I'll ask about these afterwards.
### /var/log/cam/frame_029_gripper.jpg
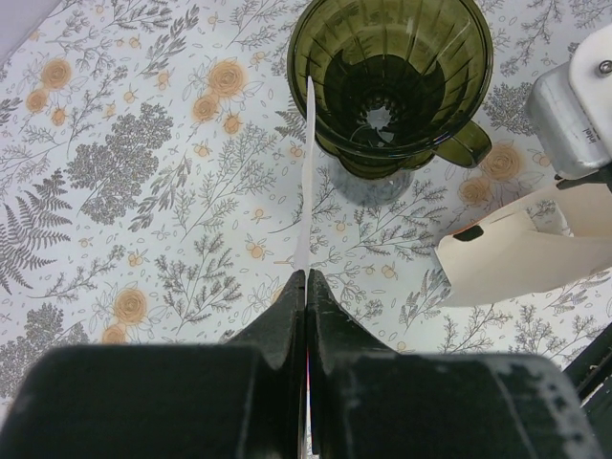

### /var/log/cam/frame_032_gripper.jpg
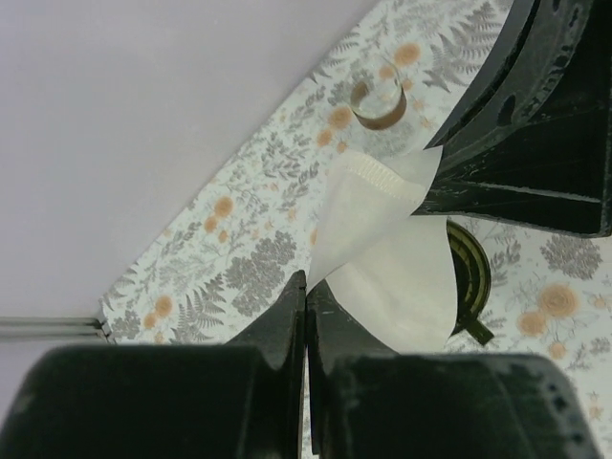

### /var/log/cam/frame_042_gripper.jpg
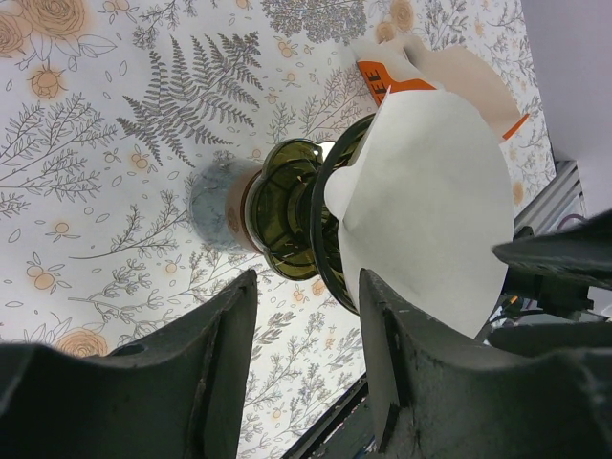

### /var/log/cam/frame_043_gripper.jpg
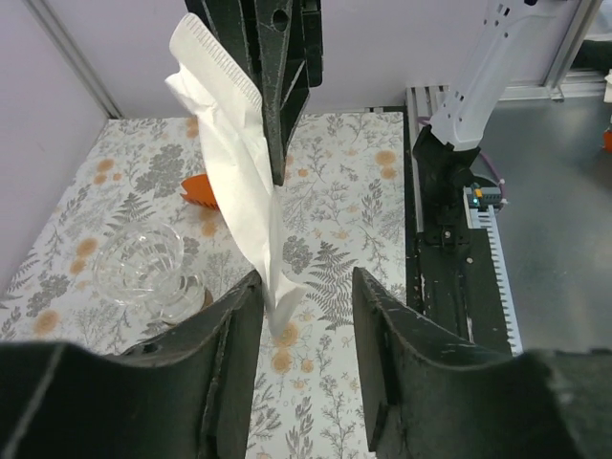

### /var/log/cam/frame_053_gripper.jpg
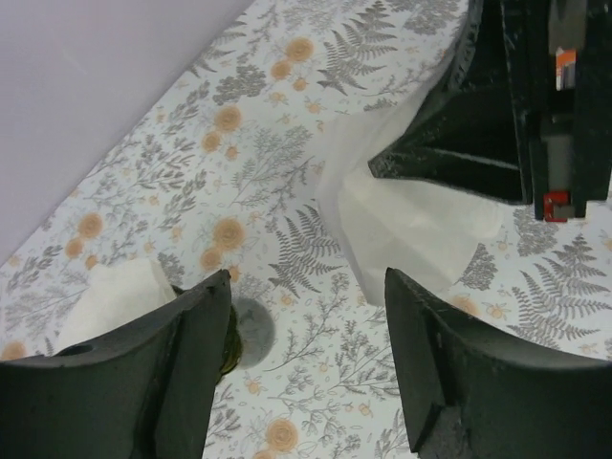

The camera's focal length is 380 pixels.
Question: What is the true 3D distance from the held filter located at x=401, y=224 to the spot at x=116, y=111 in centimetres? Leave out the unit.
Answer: 51.0

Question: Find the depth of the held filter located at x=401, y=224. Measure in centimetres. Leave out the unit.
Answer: 20.1

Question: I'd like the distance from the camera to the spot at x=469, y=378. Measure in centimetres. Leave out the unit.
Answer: 6.9

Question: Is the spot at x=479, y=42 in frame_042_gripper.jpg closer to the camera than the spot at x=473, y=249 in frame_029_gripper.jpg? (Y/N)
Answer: N

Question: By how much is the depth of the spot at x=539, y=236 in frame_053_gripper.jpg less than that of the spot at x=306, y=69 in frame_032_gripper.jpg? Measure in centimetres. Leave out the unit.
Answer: 22.7

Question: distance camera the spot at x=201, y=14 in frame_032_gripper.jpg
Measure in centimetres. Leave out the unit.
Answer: 49.7

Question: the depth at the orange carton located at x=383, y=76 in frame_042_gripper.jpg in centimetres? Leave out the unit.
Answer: 39.9

